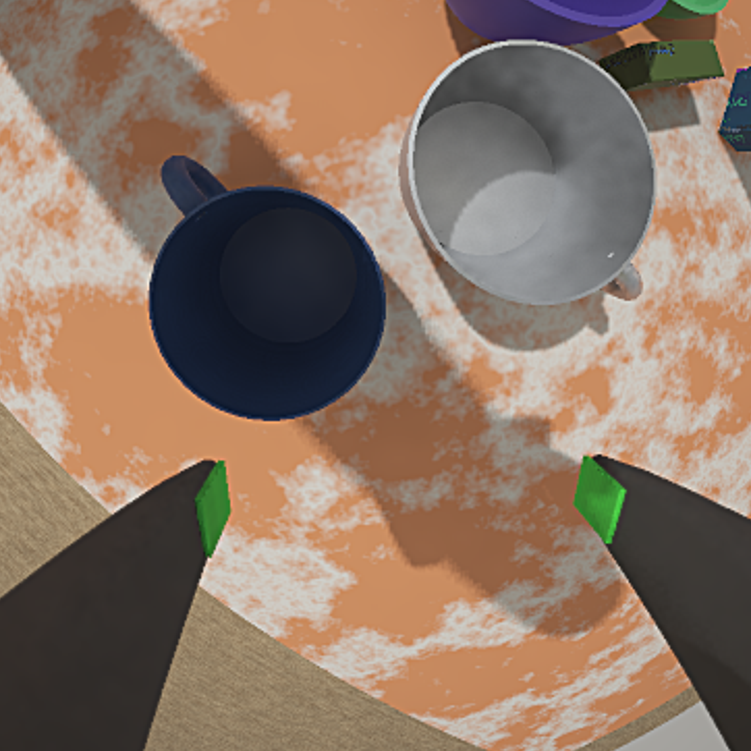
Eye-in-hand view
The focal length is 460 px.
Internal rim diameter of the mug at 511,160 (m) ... 0.087 meters
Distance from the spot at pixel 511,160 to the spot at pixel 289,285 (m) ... 0.122 meters
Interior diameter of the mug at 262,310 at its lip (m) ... 0.080 meters
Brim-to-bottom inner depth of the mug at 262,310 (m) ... 0.067 meters
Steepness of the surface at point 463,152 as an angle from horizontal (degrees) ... 0 degrees
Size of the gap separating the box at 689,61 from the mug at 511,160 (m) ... 0.046 meters
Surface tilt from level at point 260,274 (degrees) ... 0 degrees
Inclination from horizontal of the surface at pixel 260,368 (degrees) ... 83 degrees
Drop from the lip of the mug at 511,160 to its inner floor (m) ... 0.073 meters
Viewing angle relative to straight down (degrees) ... 22 degrees
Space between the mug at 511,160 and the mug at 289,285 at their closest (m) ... 0.018 meters
